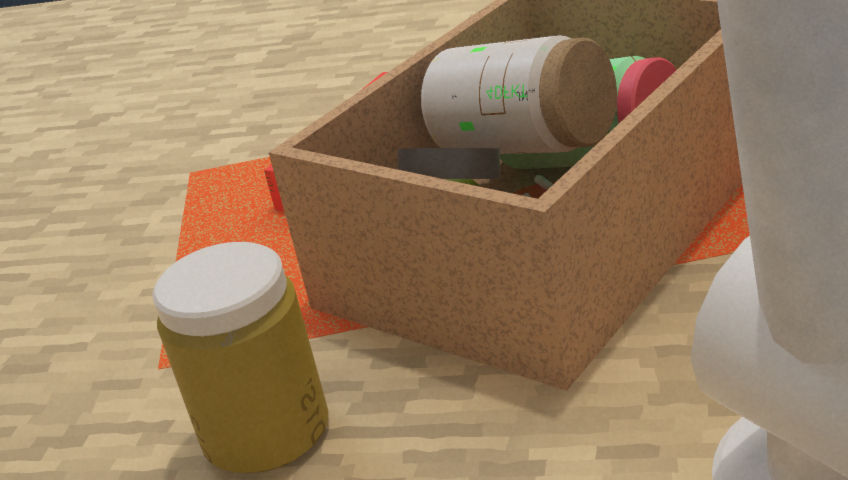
| camera proximity the jar located at (241,356) vs the spot at (668,27) | jar located at (241,356) |
| the spot at (530,436) depth from viewpoint (millimeters) | 590 |
| the spot at (616,173) range from camera (millimeters) | 611 |
| additional distance the spot at (158,104) beyond the spot at (125,408) (millimeters) | 418 |
| the spot at (341,302) depth value (millimeters) | 706 |
| lens-to-spot at (289,182) distance (millimeters) | 672 |
| the jar located at (241,356)–the spot at (125,408) distance (millimeters) | 156 |
